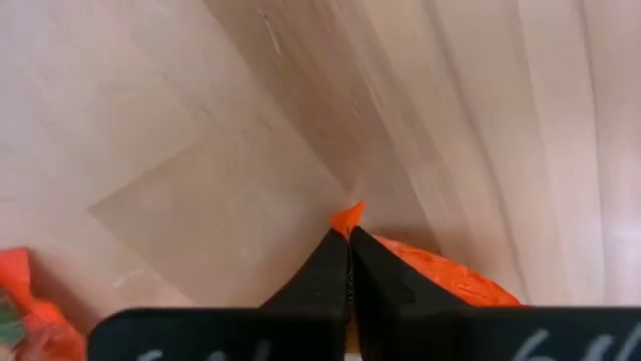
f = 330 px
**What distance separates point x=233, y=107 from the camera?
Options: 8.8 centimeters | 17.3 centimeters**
8.8 centimeters

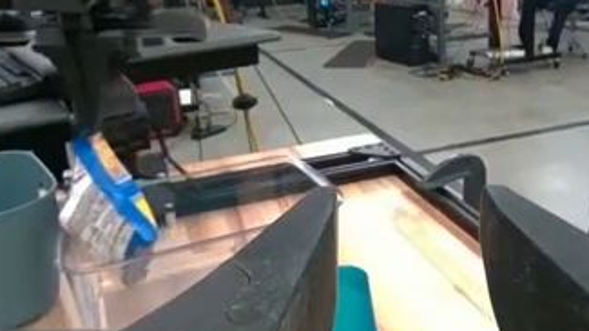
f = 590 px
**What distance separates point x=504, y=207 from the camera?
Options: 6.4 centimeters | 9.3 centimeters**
9.3 centimeters

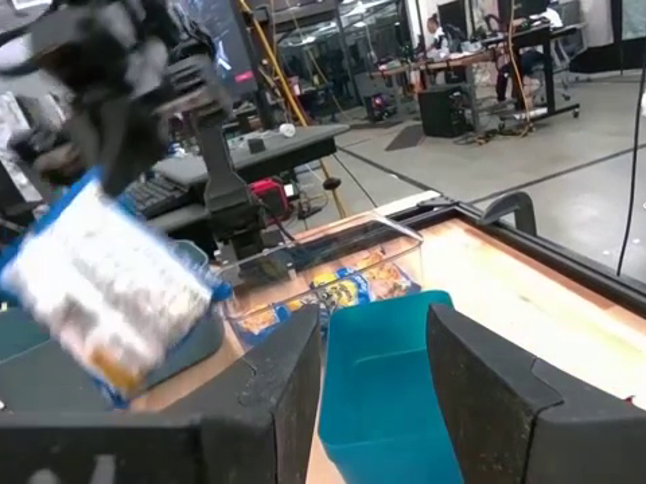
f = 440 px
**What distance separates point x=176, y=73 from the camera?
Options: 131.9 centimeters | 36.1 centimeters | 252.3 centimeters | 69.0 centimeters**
36.1 centimeters

